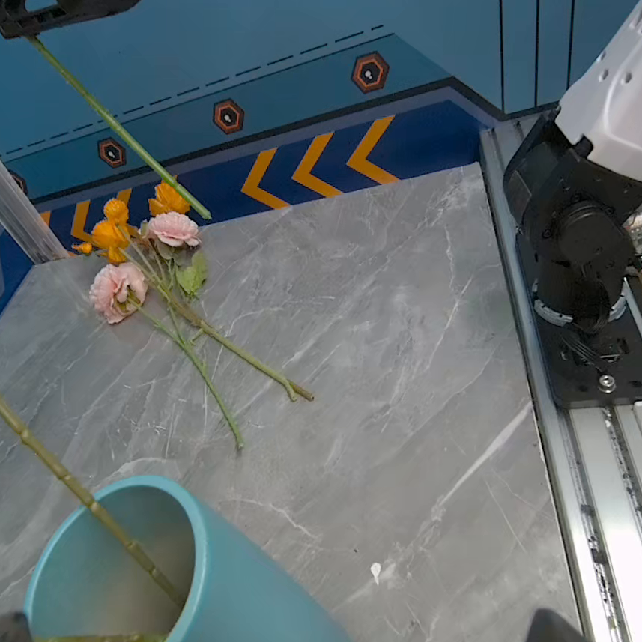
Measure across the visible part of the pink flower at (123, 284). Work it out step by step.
Physical size ≈ 7.1 cm
Endpoints: (94, 306), (141, 272)
Apparent size = √((141 - 94)² + (306 - 272)²) = 58 px
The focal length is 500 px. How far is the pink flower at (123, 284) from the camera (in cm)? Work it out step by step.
Distance = focal length · physical size / apparent size = 500 · 7.1 / 58 = 61.2 cm
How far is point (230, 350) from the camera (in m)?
0.554
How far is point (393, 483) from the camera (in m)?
0.395
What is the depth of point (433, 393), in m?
0.434
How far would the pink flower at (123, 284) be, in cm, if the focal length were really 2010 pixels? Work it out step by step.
Distance = focal length · physical size / apparent size = 2010 · 7.1 / 58 = 246.1 cm
